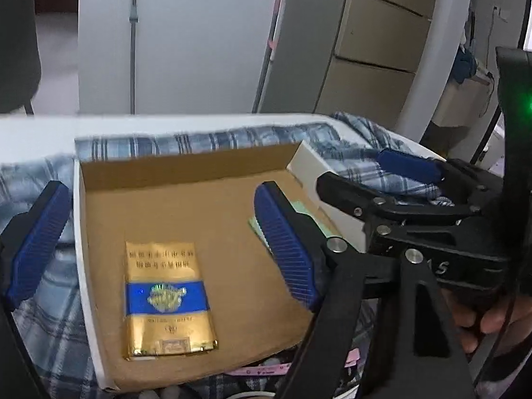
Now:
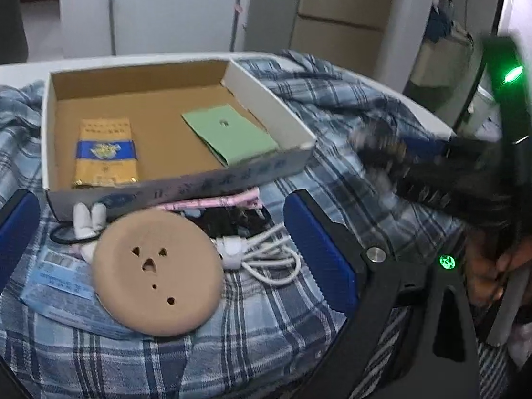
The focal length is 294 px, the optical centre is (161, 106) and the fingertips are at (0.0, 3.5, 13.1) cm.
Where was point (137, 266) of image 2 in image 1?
out of view
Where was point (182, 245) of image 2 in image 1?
out of view
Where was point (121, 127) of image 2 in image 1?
[185, 257]
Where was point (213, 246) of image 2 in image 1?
out of view
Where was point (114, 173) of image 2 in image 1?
[183, 334]
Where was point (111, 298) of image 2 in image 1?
out of view
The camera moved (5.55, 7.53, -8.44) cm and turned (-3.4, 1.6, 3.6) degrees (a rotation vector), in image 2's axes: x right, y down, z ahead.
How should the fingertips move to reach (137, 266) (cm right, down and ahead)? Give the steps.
Same point in image 1: out of view, so can't triangulate
Depth ≈ 14.5 cm
Right of the camera ≈ -1.4 cm
Down from the camera ≈ 8.8 cm
Offset = (right, down, depth) − fingertips = (-1.4, 8.8, 14.5) − (0.0, 3.5, 13.1) = (-1.4, 5.3, 1.4) cm
Would closing now pinch that exact spot? no
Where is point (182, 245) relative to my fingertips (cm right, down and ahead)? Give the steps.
Same point in image 1: out of view, so can't triangulate
Depth ≈ 16.4 cm
Right of the camera ≈ 1.2 cm
Down from the camera ≈ 8.4 cm
Offset = (right, down, depth) − fingertips = (1.2, 8.4, 16.4) − (0.0, 3.5, 13.1) = (1.2, 4.9, 3.3) cm
Would closing now pinch that exact spot? no
